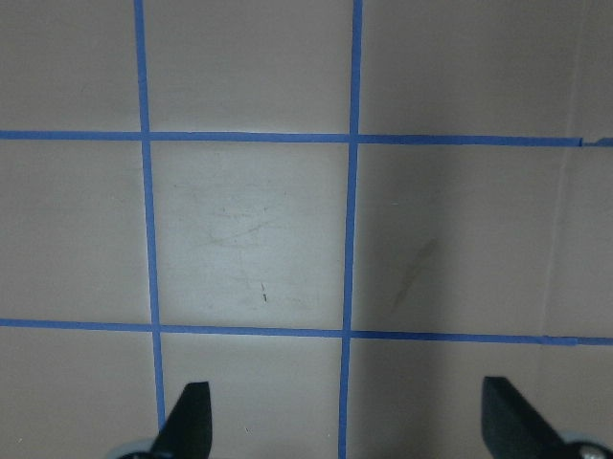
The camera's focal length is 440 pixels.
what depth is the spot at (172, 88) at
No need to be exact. 50 cm
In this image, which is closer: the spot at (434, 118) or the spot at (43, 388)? the spot at (434, 118)
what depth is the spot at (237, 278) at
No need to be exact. 54 cm
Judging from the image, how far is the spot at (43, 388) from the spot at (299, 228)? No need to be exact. 40 cm
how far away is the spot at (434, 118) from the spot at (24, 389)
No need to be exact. 62 cm
